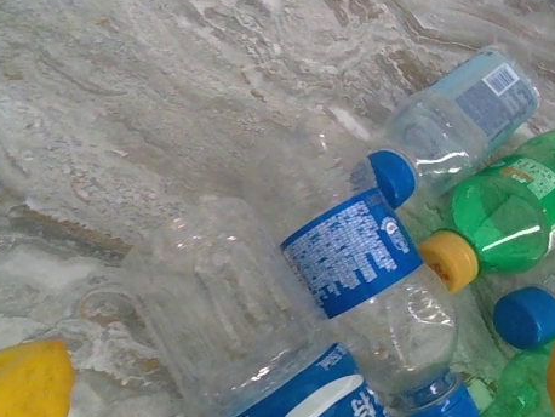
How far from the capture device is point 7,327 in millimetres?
200

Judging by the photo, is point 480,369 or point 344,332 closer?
point 344,332

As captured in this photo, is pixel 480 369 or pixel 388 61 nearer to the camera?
pixel 480 369

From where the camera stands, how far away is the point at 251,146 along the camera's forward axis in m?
0.277

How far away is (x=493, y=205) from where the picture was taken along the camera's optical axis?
0.814 ft

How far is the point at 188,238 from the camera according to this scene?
0.574 feet

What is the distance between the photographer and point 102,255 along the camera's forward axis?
0.224 m

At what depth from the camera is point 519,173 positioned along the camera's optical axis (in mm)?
257

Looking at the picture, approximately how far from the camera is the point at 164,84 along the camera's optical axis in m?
0.276

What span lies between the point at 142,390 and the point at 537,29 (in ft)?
1.534

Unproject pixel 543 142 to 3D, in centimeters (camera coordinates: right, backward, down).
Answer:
(16.6, -28.5, -4.1)

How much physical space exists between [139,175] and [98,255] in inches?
1.83

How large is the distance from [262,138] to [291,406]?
0.532 feet

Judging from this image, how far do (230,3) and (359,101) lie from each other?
0.111 meters

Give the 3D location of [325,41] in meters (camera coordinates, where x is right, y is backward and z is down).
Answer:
(0.034, -0.336, -0.120)

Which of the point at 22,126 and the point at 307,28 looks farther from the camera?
the point at 307,28

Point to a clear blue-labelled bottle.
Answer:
(361, 260)

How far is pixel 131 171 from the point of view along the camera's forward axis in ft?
0.808
